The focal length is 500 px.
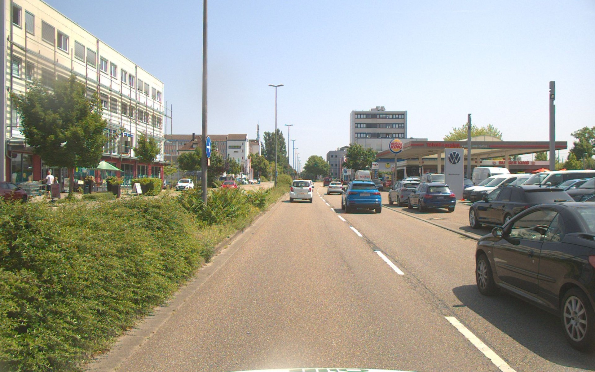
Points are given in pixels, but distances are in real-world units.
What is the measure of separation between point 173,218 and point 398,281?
374cm

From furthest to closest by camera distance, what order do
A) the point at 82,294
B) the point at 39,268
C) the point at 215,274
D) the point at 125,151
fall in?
the point at 125,151 → the point at 215,274 → the point at 82,294 → the point at 39,268

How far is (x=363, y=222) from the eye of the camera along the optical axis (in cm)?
1991

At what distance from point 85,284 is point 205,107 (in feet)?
35.0

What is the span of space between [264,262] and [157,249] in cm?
401

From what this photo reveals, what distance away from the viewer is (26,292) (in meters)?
3.24

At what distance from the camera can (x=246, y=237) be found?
548 inches

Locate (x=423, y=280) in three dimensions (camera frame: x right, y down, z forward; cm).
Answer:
(199, 153, 822)

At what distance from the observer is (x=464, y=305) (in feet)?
21.4

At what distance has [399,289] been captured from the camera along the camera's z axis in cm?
746

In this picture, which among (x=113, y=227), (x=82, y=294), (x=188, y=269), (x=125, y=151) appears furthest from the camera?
(x=125, y=151)

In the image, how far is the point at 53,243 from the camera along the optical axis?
11.8 feet

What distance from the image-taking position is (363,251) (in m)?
11.6

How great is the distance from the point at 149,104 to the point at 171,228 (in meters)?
61.2

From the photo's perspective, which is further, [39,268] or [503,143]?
[503,143]

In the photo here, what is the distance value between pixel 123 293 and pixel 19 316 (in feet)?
4.52

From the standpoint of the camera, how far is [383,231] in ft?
54.2

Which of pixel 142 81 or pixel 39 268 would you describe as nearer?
pixel 39 268

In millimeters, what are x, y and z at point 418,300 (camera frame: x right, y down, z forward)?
(1606, 1548, 6908)

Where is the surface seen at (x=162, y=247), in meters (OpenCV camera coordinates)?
(-1.72, 0.76, 6.16)

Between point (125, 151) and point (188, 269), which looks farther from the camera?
point (125, 151)

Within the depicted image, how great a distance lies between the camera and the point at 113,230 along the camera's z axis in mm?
4827

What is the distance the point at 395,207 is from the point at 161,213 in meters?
25.7
